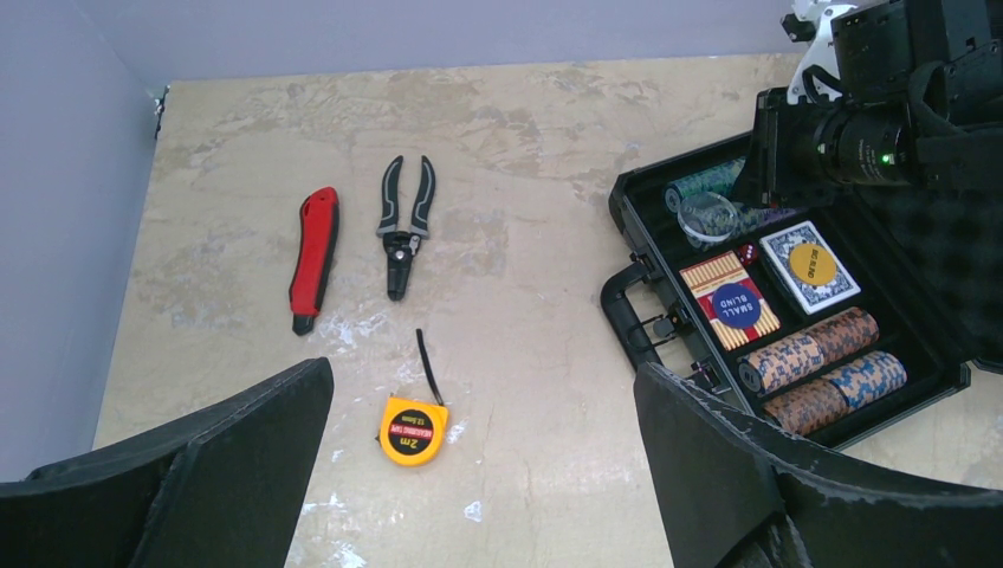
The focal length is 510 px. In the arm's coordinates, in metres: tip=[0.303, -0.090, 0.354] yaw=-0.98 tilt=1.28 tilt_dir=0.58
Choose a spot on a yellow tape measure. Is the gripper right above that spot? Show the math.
Yellow tape measure: at (412, 428)
Spot straight below the gripper: (485, 478)
Gap right in the picture ~ -0.066 m
Gap up in the picture ~ 0.040 m
Picture right, in the arm's axes = (cos(yaw), sin(yaw)) = (cos(-0.98), sin(-0.98)) = (0.557, -0.830)
Picture up, in the arm's axes = (-sin(yaw), cos(yaw)) = (0.830, 0.557)
Move = gap right * picture right + gap up * picture up = -0.066 * (0.557, -0.830) + 0.040 * (0.830, 0.557) = (-0.004, 0.077) m
Goal = tip + move = (0.303, -0.090) + (-0.004, 0.077) = (0.299, -0.013) m
Length of the move = sqrt((-0.004)**2 + 0.077**2) = 0.077 m
Lined up (within 0.02 m)? 0.077 >= 0.02, so no
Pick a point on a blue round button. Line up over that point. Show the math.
Blue round button: at (736, 302)
Spot straight below the gripper: (485, 478)
Gap right in the picture ~ 0.245 m
Gap up in the picture ~ 0.161 m
Picture right, in the arm's axes = (cos(yaw), sin(yaw)) = (cos(-0.98), sin(-0.98)) = (0.557, -0.830)
Picture up, in the arm's axes = (-sin(yaw), cos(yaw)) = (0.830, 0.557)
Move = gap right * picture right + gap up * picture up = 0.245 * (0.557, -0.830) + 0.161 * (0.830, 0.557) = (0.270, -0.114) m
Goal = tip + move = (0.303, -0.090) + (0.270, -0.114) = (0.573, -0.204) m
Length of the move = sqrt(0.270**2 + (-0.114)**2) = 0.293 m
Already lined up (within 0.02 m)? 0.293 >= 0.02, so no
